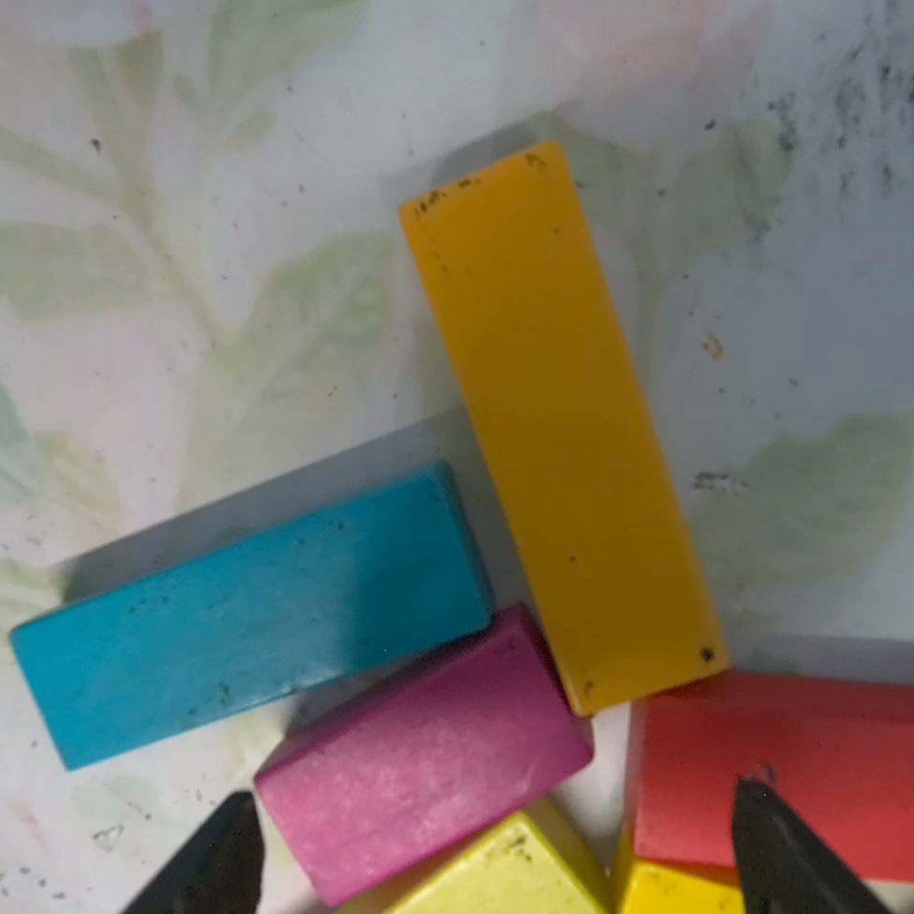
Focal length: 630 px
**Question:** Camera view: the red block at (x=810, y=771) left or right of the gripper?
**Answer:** Right.

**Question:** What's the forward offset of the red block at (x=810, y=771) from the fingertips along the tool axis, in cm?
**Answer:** 1.6 cm.

